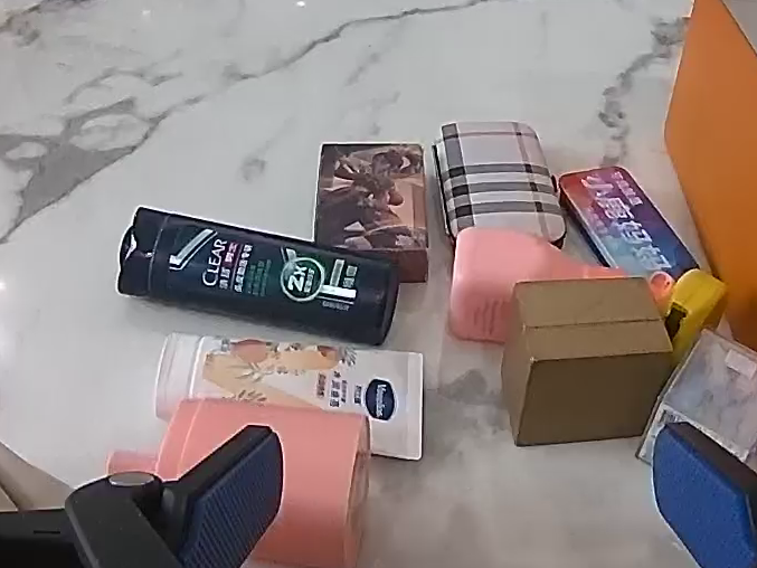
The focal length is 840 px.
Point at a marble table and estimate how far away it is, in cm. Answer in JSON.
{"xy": [196, 77], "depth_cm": 53.5}
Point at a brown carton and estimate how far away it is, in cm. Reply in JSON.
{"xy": [582, 357], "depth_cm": 30.9}
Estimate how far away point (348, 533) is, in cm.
27.1
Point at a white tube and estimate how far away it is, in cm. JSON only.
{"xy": [296, 385], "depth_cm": 33.5}
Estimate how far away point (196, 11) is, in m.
0.607
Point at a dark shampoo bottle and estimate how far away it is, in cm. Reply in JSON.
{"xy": [257, 275], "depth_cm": 36.8}
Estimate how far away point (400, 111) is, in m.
0.521
